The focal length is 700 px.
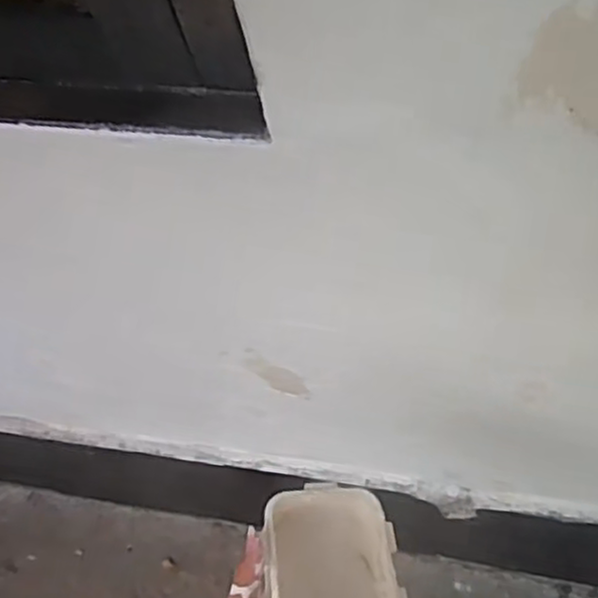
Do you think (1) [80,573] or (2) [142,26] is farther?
(1) [80,573]

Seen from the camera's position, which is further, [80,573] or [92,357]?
[80,573]

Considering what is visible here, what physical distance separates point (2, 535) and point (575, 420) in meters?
1.282

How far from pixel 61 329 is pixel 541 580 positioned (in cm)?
106.2

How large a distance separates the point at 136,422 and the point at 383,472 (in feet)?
1.479

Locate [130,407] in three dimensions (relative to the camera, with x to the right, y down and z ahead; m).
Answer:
(-0.288, 0.189, 1.271)

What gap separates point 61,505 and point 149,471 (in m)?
0.247

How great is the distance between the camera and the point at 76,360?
1.259 metres

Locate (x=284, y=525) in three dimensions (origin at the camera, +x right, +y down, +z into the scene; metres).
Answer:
(-0.010, 0.182, 0.570)

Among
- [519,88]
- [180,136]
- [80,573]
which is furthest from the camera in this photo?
[80,573]

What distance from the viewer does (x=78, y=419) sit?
129.6 centimetres

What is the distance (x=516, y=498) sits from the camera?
105.2 centimetres

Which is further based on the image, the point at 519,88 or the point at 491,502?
the point at 491,502

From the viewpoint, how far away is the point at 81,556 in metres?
1.616

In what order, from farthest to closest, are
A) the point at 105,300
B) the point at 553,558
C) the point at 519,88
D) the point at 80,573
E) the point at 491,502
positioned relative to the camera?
the point at 80,573
the point at 553,558
the point at 105,300
the point at 491,502
the point at 519,88

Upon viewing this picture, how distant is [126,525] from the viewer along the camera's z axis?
1632 mm

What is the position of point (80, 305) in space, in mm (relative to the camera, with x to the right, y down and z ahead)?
(-349, 11, 1200)

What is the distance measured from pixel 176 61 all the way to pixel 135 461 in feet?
4.047

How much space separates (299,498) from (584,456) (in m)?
0.624

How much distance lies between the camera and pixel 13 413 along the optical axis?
1320 millimetres

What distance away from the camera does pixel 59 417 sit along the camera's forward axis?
1297 mm

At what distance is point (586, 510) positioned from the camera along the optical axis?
1.010 meters

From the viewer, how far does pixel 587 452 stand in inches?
39.97
